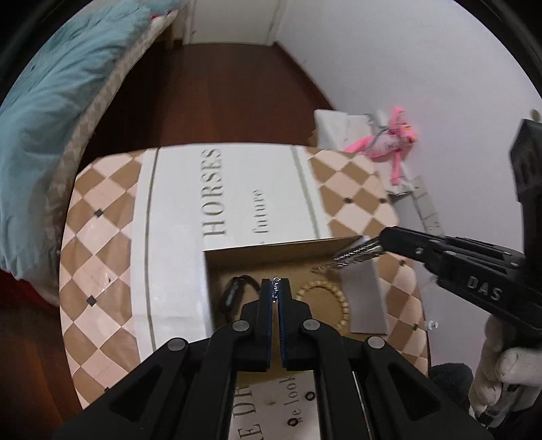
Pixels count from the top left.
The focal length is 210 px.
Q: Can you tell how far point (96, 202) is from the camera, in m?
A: 0.217
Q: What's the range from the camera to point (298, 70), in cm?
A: 131.3
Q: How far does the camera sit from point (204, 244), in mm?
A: 240
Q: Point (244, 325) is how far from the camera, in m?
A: 0.073
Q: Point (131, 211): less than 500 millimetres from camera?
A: yes
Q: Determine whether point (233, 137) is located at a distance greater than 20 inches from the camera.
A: yes
